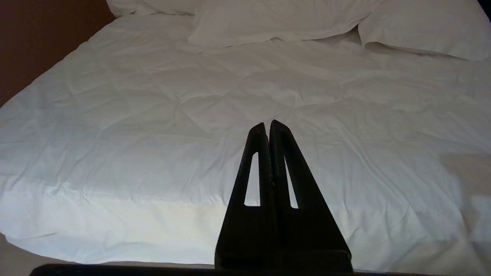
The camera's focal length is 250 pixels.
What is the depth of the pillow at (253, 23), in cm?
90.2
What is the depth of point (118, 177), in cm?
51.4
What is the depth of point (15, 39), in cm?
144.8
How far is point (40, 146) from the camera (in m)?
0.569
